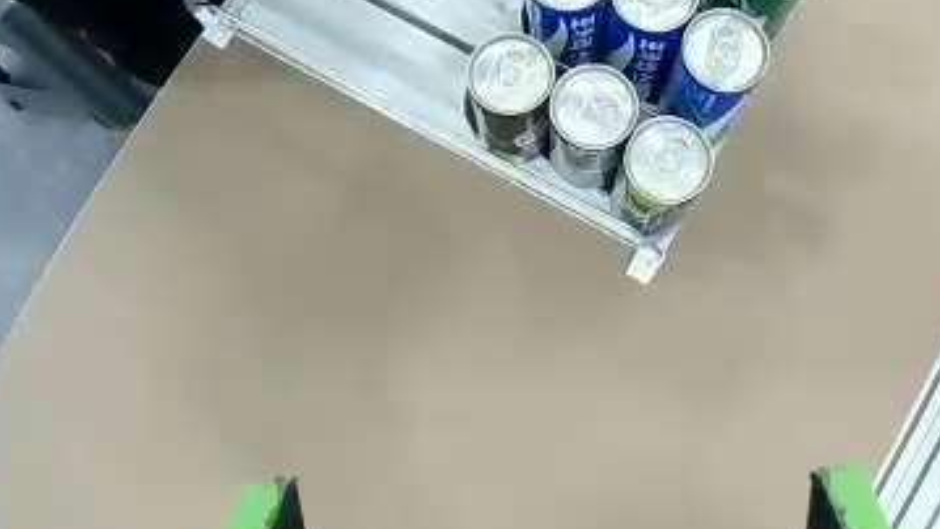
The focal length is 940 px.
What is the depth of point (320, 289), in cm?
64.5
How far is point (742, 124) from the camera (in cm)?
67.5
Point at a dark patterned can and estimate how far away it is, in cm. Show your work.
Pixel: (726, 48)
Edge pixels: (682, 48), (750, 87)
Span in the image = √((750 − 682)² + (87 − 48)²) = 78 px
True span ≈ 4.5 cm
Depth = focal length × true span / span in the image = 940 × 4.5 / 78 = 54.2 cm
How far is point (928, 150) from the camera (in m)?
0.67
